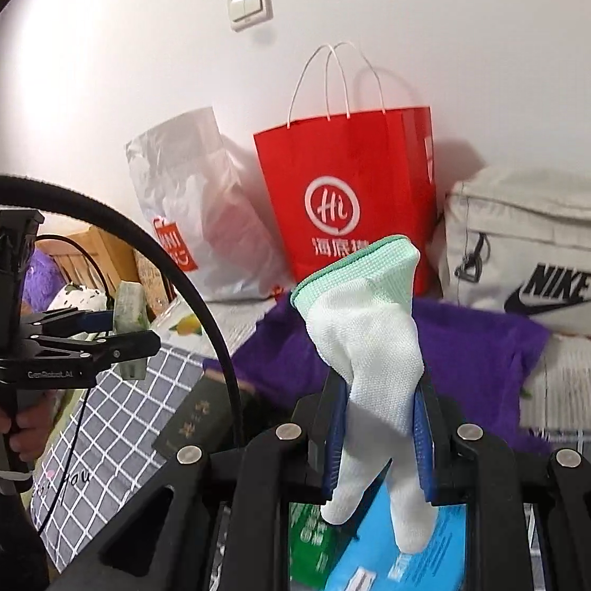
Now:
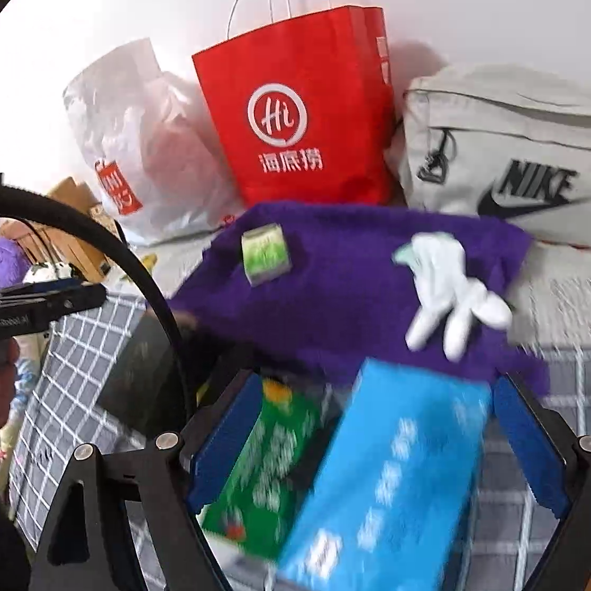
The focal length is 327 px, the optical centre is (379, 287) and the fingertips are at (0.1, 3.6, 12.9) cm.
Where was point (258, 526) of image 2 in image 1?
[303, 556]
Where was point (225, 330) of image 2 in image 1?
[277, 397]
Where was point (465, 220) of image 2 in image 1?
[493, 316]
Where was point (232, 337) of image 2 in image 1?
[287, 407]
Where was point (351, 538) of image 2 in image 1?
[384, 574]
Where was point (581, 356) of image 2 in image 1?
[581, 438]
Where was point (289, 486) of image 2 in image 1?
[336, 530]
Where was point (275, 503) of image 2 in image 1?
[319, 540]
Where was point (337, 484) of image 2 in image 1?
[376, 533]
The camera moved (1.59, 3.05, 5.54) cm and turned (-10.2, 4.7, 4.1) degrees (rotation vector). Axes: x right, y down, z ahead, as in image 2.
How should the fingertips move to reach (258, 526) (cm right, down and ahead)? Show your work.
Same point in image 1: (303, 556)
Lens distortion: too large to triangulate
Depth ≈ 14.8 cm
Right of the camera ≈ -7.3 cm
Down from the camera ≈ 14.5 cm
From the fingertips = (right, down, depth) − fingertips = (-7.3, 14.5, 14.8) − (0.1, 3.6, 12.9) = (-7.4, 10.9, 1.9) cm
Between the fingers? no
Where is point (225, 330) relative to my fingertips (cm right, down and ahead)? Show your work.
Same point in image 1: (277, 397)
Lens distortion: too large to triangulate
Depth ≈ 27.3 cm
Right of the camera ≈ -14.1 cm
Down from the camera ≈ 4.0 cm
From the fingertips = (right, down, depth) − fingertips = (-14.1, 4.0, 27.3) − (0.1, 3.6, 12.9) = (-14.2, 0.4, 14.4) cm
Between the fingers? no
